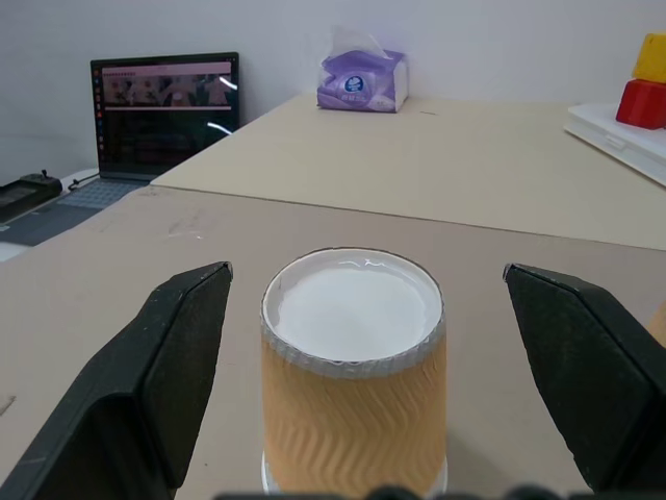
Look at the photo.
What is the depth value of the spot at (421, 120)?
I'd estimate 544 millimeters.
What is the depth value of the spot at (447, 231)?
I'd estimate 304 millimeters.
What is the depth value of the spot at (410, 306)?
I'd estimate 112 millimeters.
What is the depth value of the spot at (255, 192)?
I'd estimate 374 millimeters.
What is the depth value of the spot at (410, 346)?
I'd estimate 99 millimeters.
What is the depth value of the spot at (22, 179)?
I'd estimate 777 millimeters.
